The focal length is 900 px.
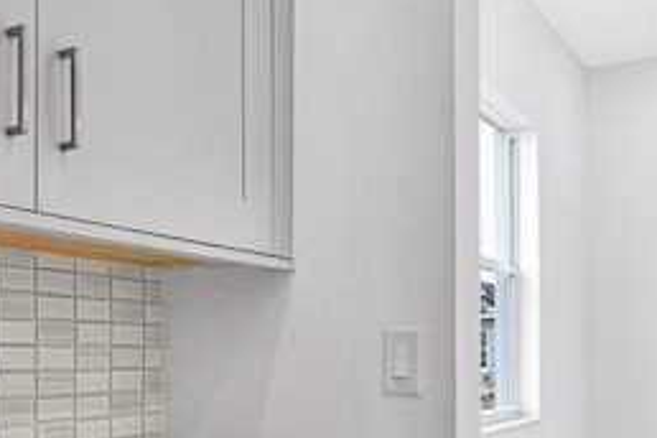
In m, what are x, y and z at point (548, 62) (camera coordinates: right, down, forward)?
(1.16, -0.81, 4.92)

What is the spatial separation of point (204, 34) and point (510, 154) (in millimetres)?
3426

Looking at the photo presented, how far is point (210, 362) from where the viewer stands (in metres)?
1.70

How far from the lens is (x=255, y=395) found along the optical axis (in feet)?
5.39

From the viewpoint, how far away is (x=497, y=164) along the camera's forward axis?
466 cm

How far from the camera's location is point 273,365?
1.63 metres

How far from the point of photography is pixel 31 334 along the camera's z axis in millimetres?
1467

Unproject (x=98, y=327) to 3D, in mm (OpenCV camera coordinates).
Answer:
(-418, 197, 1607)

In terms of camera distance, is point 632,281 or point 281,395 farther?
point 632,281

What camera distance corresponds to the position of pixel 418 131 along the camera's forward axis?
5.13 feet

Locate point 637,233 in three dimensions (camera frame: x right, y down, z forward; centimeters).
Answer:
(183, 10, 543)

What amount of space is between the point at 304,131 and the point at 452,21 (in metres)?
0.32

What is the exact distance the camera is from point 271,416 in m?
1.62

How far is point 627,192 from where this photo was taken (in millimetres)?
5478

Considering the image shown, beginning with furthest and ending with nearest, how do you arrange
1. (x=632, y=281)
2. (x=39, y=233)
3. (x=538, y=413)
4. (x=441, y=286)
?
(x=632, y=281) > (x=538, y=413) > (x=441, y=286) > (x=39, y=233)

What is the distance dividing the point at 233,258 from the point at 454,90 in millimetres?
464

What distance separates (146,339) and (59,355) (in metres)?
0.23

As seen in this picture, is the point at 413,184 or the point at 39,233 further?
the point at 413,184

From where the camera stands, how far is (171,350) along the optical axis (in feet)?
5.76

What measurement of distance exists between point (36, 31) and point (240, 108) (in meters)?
0.46

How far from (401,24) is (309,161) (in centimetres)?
29

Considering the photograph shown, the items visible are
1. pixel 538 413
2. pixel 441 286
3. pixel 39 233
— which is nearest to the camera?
pixel 39 233

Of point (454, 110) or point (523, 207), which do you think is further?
point (523, 207)
